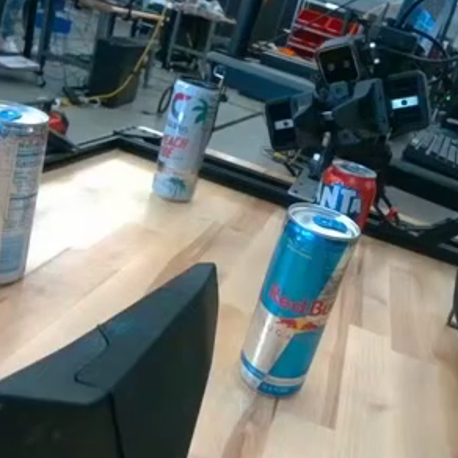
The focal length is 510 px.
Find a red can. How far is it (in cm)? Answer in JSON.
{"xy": [347, 190], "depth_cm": 58.3}
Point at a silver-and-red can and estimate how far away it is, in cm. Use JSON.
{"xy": [195, 93], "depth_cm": 63.7}
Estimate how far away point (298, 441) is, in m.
0.328
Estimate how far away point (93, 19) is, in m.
4.488
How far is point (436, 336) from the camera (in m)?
0.503
